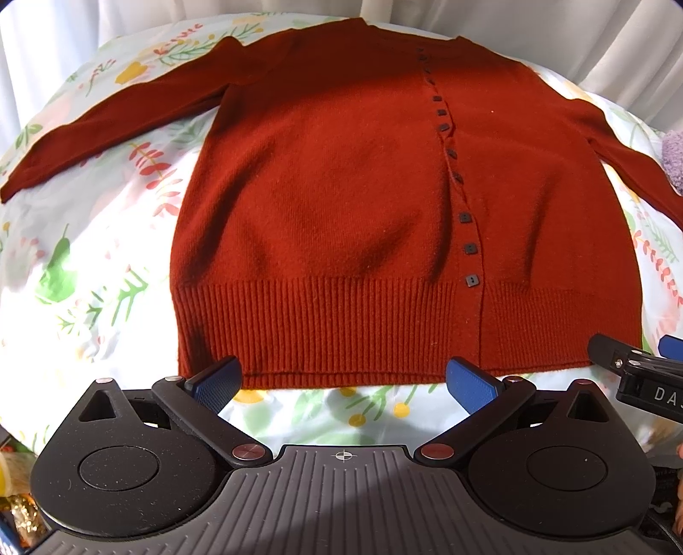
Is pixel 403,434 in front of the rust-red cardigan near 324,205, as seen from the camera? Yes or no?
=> Yes
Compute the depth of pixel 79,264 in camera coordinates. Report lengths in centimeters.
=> Close to 22.5 cm.
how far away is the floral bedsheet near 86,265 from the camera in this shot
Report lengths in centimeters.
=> Roughly 22.5 cm from the viewpoint.
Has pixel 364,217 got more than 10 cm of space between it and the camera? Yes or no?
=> Yes
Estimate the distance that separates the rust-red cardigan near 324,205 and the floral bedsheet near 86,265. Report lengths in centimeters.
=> Estimated: 22.8 cm.
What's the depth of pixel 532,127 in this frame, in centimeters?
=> The depth is 30.6 cm.
